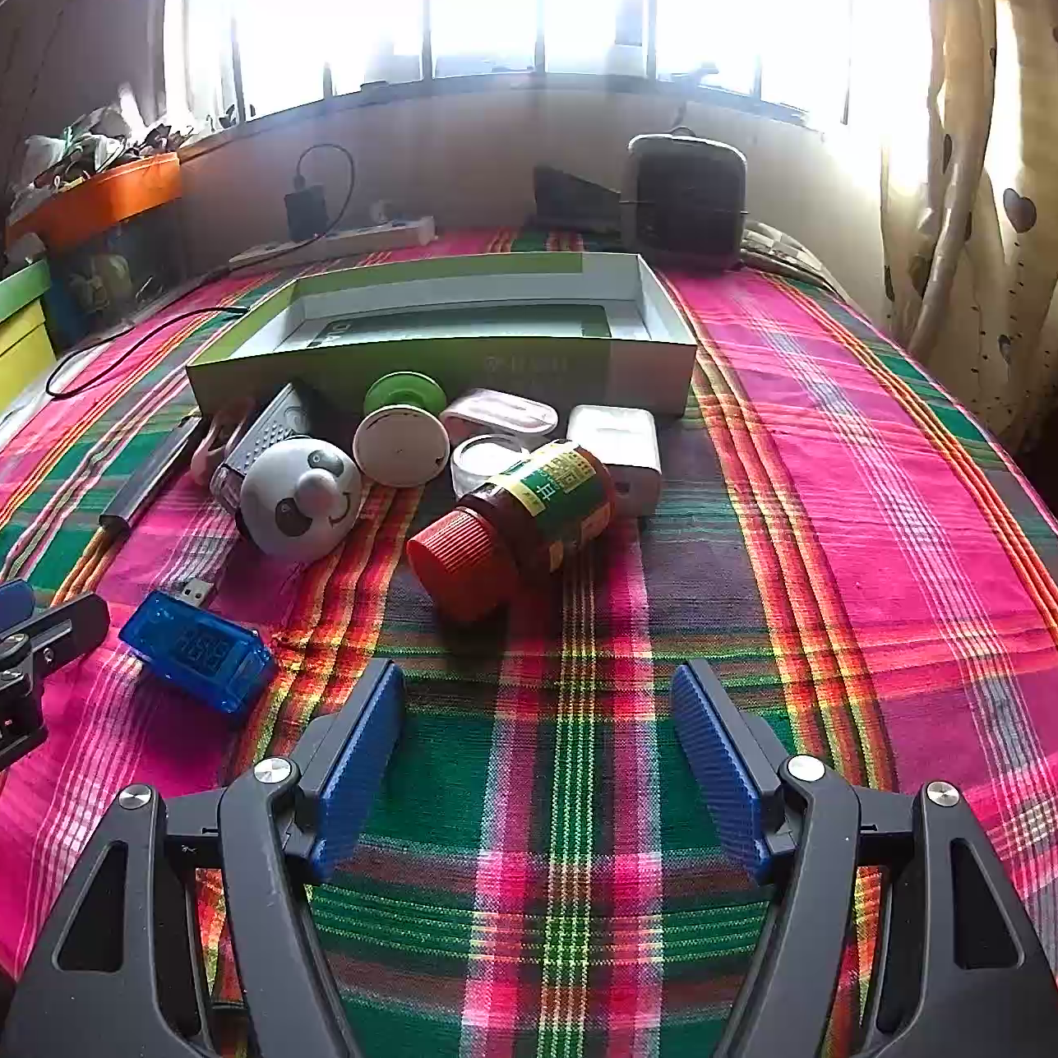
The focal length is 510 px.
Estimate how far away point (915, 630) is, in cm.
13.1
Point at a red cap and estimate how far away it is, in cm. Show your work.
Pixel: (461, 562)
Edges: (436, 521), (492, 608)
Span in pixels = √((492 - 436)² + (608 - 521)²) = 103 px
Actual span ≈ 2.6 cm
Depth = focal length · actual span / span in pixels = 510 · 2.6 / 103 = 12.9 cm
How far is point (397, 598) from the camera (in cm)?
14.5
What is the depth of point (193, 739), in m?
0.109
